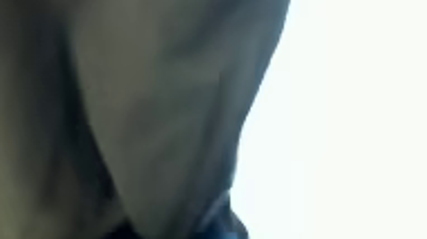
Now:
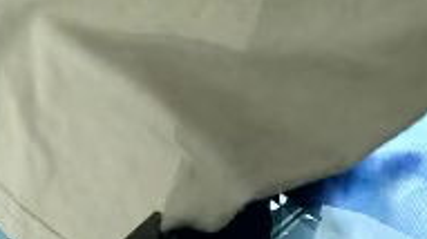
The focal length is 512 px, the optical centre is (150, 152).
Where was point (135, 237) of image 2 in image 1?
on the gripper
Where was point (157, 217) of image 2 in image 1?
on the gripper
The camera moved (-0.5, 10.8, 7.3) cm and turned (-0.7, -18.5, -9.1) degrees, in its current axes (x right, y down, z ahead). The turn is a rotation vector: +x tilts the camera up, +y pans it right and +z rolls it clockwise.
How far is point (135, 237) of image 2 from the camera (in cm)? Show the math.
In image 1: it moves with the camera, so can't triangulate
Depth ≈ 14.3 cm
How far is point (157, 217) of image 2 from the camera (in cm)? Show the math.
In image 1: it moves with the camera, so can't triangulate
Depth ≈ 16.0 cm
